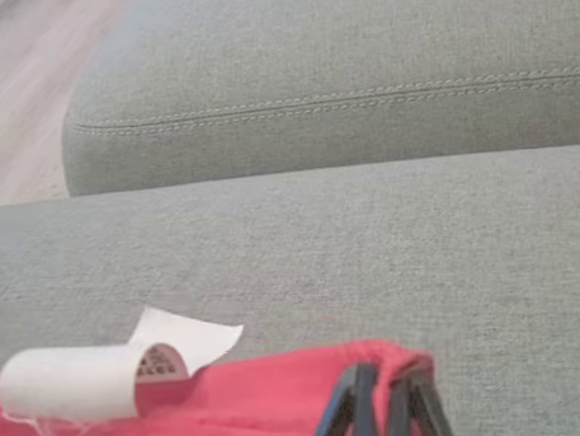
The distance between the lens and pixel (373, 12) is 47.4cm.
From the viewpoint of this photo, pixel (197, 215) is 31.2cm away.
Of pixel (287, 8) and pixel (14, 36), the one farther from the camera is pixel (14, 36).
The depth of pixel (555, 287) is 21.1cm.
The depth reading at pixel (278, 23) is 49.9cm.
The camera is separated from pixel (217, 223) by 30.1cm.
